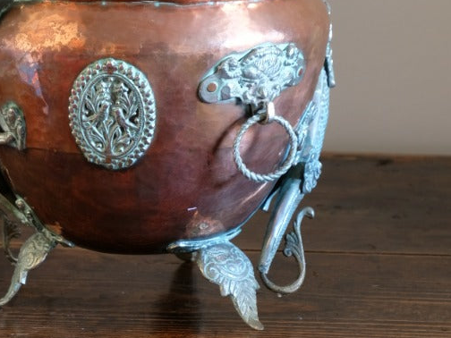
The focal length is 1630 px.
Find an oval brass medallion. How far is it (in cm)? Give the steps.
Pixel: (112, 113)
Opposite edges: (107, 59), (117, 170)
Size in pixels = sqrt((117 - 107)**2 + (170 - 59)**2) = 111 px
Actual size ~ 7.2 cm
Depth = focal length * actual size / size in pixels = 1630 * 7.2 / 111 = 105.7 cm
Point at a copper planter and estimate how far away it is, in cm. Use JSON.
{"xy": [141, 88], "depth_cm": 104.6}
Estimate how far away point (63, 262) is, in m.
1.306
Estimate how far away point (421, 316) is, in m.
1.201
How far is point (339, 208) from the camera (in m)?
1.414
